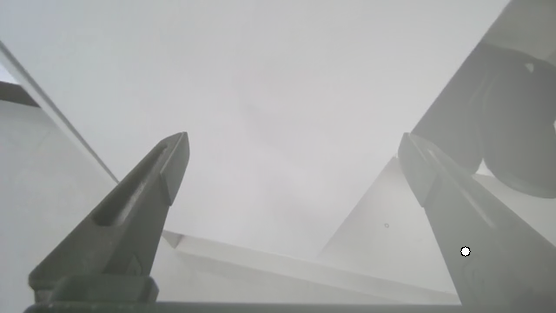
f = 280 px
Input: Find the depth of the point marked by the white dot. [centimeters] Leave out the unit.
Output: 8.3
